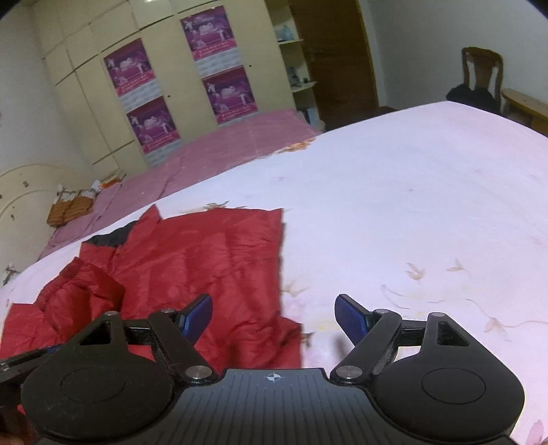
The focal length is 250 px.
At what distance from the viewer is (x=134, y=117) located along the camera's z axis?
183.5 cm

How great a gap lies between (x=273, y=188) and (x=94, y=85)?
2295mm

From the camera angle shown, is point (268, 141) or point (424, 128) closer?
point (424, 128)

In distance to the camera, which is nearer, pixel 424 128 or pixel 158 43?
pixel 424 128

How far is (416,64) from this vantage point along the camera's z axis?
172.4 centimetres

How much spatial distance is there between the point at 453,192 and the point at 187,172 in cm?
128.3

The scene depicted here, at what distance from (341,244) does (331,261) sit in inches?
1.06

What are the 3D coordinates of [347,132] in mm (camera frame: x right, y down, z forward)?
(154, -225, 503)

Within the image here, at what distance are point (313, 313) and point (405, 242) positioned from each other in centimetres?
12.5

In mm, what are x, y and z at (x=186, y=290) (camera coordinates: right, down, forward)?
(-96, 57, 262)

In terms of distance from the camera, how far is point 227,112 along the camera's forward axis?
2.035 meters

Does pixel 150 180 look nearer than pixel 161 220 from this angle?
No

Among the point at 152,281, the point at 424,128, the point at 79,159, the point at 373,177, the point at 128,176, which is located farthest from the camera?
the point at 128,176

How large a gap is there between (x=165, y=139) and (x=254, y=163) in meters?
1.940

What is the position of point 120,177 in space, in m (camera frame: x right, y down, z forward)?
(-1.412, -0.553, 1.998)

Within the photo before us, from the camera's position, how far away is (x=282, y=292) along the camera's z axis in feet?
0.817

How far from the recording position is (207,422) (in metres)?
0.045

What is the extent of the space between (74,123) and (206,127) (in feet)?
4.282

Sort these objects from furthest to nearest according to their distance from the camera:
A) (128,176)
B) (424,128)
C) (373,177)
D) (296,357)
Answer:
(128,176) > (424,128) > (373,177) > (296,357)

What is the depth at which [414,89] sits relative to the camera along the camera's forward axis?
1962 mm

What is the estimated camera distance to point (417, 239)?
0.811ft

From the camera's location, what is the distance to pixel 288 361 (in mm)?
191

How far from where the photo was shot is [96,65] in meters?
1.413
